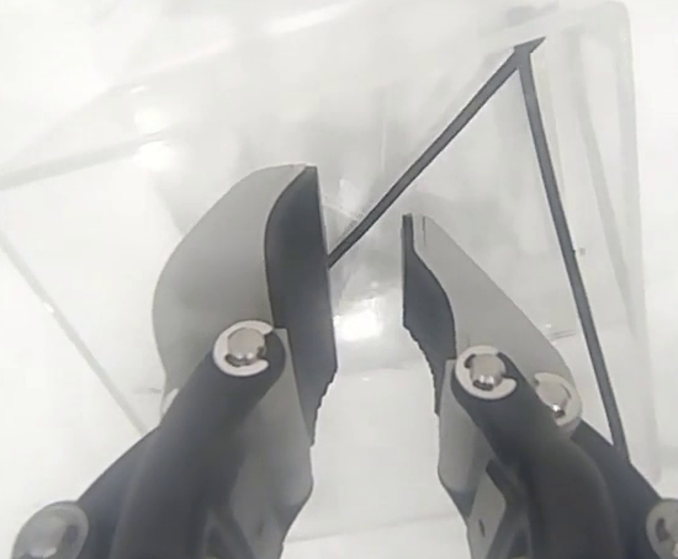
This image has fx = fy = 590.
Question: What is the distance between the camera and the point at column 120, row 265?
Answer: 6 in.

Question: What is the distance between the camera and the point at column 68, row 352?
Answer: 7 in.

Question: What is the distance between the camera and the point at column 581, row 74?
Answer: 4 in.

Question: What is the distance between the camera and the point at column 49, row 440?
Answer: 7 in.

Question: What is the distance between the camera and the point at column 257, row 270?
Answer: 4 in.

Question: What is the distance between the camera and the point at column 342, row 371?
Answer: 6 in.

